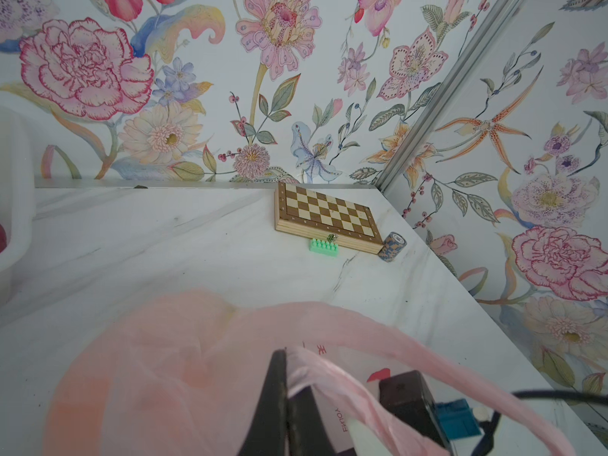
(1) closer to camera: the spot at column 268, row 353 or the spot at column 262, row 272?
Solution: the spot at column 268, row 353
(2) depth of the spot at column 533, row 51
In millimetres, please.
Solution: about 567 millimetres
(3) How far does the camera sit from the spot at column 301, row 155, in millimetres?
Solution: about 648 millimetres
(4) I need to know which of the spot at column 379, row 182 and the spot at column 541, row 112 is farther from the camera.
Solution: the spot at column 379, row 182
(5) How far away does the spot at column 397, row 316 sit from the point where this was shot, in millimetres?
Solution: about 483 millimetres
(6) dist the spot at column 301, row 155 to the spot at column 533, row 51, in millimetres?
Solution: about 528 millimetres
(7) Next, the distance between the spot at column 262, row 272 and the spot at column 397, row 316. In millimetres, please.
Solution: about 260 millimetres
